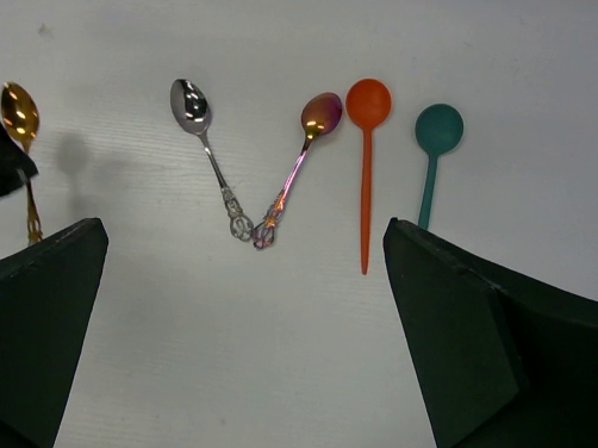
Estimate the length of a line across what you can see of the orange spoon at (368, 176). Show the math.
Physical size: about 16.6 cm
Endpoints: (368, 79), (368, 265)
Size in the image = 265 - 79 = 186 px
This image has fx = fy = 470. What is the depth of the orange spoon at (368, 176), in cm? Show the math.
Distance from the camera = focal length * physical size / size in the image = 470 * 16.6 / 186 = 41.9 cm
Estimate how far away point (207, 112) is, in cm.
44.5
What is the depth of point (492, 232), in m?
0.397
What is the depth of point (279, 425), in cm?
37.0
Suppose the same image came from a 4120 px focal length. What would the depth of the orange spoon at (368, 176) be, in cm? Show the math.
Distance from the camera = focal length * physical size / size in the image = 4120 * 16.6 / 186 = 367.7 cm
